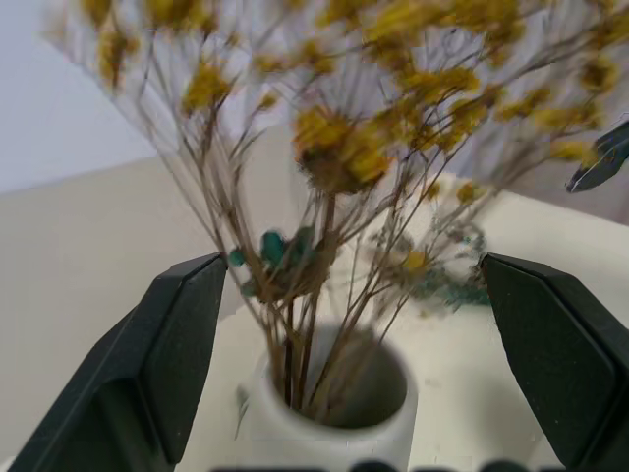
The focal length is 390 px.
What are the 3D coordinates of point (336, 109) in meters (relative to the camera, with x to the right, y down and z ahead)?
(0.007, -0.041, 0.125)

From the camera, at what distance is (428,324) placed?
381mm

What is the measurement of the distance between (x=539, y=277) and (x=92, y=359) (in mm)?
85

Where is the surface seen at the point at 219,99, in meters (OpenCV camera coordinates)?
(-0.036, -0.052, 0.148)

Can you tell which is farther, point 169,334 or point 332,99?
point 332,99

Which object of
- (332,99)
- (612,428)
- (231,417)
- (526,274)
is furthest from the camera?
(231,417)

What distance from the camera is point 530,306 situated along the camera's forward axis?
0.270 ft

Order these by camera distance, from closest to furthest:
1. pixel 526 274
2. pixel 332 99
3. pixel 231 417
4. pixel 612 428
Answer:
pixel 612 428 → pixel 526 274 → pixel 332 99 → pixel 231 417

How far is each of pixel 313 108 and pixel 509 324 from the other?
8.4 centimetres

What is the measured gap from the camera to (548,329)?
7.6 centimetres

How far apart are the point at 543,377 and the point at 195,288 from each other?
7.3 cm

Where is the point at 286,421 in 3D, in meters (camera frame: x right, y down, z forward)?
(-0.010, 0.063, 0.132)

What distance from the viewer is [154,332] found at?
0.213 ft

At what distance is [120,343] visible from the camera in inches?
2.51

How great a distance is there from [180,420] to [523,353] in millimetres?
73

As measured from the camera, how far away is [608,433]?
6.3 centimetres

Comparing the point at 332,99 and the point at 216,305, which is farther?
the point at 332,99

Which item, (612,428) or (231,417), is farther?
(231,417)

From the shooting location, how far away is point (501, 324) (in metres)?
0.094

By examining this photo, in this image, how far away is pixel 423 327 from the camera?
37.6 centimetres

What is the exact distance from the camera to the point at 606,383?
62mm

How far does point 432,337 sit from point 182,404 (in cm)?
32.8
